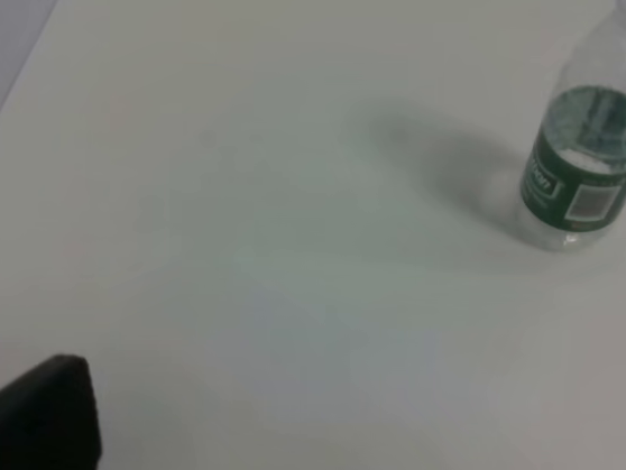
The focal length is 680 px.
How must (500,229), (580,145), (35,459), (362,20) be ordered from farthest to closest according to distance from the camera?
1. (362,20)
2. (500,229)
3. (580,145)
4. (35,459)

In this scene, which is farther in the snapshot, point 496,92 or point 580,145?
point 496,92

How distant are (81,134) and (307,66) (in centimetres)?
18.2

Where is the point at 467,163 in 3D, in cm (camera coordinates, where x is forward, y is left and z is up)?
(48.2, -11.0, 5.1)

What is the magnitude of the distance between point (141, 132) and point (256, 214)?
120 millimetres

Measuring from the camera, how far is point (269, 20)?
58.7 cm

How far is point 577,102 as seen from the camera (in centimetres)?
34.8

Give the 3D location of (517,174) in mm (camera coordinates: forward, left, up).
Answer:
(473, -143, 42)

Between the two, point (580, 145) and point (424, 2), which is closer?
point (580, 145)

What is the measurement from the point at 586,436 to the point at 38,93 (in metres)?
0.459

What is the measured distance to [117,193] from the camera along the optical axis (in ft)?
1.572

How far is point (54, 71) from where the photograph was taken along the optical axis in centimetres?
55.9

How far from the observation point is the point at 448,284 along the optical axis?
423 millimetres

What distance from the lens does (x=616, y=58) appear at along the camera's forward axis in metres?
0.327

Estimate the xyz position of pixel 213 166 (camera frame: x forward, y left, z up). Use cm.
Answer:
(49.1, 7.1, 4.9)

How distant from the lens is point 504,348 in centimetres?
39.4

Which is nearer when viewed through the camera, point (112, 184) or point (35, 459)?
point (35, 459)

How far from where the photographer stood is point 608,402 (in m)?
0.372

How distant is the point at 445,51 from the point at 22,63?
341 mm

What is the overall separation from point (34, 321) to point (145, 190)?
11.5 cm

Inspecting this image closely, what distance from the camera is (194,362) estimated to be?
398 millimetres

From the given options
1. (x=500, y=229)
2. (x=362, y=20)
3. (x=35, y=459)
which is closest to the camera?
(x=35, y=459)

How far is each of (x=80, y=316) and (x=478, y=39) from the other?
0.375m
